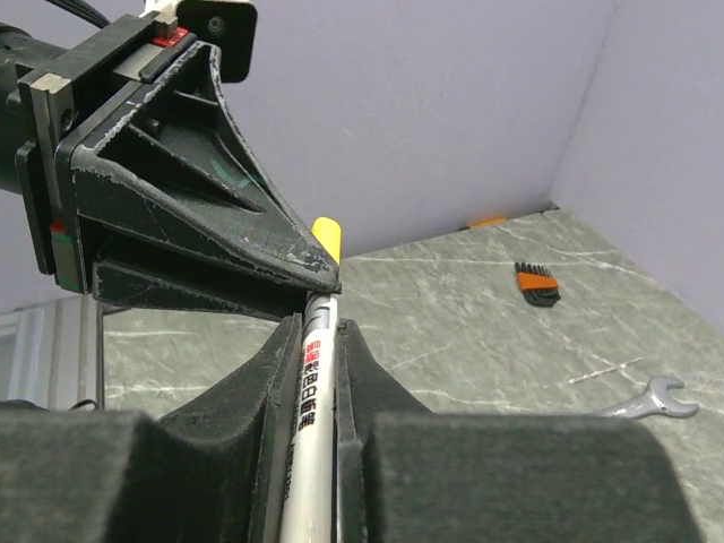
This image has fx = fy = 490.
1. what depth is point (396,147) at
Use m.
0.655
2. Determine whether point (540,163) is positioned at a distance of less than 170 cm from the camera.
Yes.
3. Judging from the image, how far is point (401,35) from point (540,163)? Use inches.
13.4
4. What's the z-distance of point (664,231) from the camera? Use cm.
65.8
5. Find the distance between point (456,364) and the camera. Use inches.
22.1
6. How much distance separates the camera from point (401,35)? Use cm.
55.7
